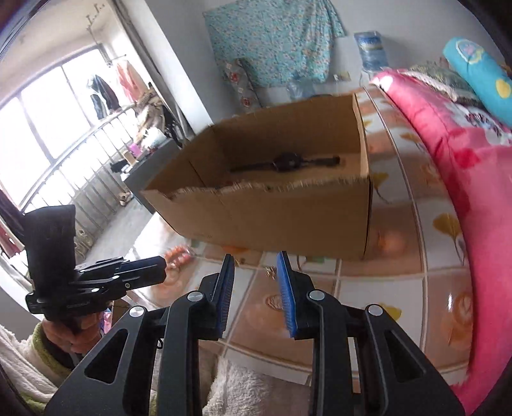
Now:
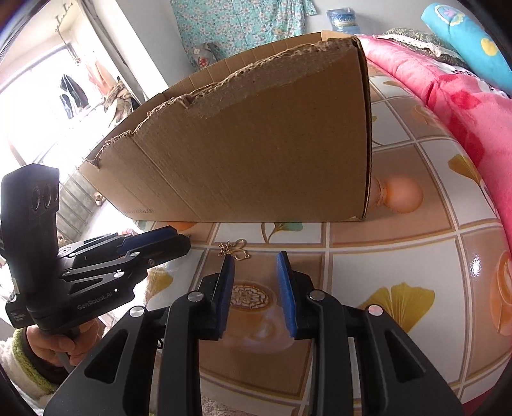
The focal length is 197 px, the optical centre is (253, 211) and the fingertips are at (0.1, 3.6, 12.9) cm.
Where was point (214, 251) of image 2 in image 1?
[262, 272]
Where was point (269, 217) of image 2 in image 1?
[302, 253]
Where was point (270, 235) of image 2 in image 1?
[302, 264]
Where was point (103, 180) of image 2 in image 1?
[170, 209]
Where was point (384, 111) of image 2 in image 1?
[395, 168]
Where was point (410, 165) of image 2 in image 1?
[403, 222]
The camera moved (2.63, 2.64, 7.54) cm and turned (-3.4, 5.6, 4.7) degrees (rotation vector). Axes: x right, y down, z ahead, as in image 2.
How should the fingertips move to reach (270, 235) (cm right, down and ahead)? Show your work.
In image 1: (302, 264)
Lens distortion: too large to triangulate
Depth by eye: about 15.0 cm
Right of the camera = (x - centre x) * depth / focal length = (270 - 253) * 15.0 / 197 = 1.3 cm
Down from the camera = (y - centre y) * depth / focal length = (235 - 211) * 15.0 / 197 = 1.8 cm
Offset = (right, down, depth) - fingertips = (1.3, 1.8, 15.0) - (0.1, 3.6, 12.9) = (1.2, -1.8, 2.1) cm
Would closing now pinch that exact spot? no
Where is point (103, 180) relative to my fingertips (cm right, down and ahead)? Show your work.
In image 1: (170, 209)
Lens distortion: too large to triangulate
Depth by eye: about 17.3 cm
Right of the camera: about -17.0 cm
Down from the camera: about -3.5 cm
Offset = (right, down, depth) - fingertips = (-17.0, -3.5, 17.3) - (0.1, 3.6, 12.9) = (-17.1, -7.1, 4.4) cm
Would closing now pinch that exact spot? no
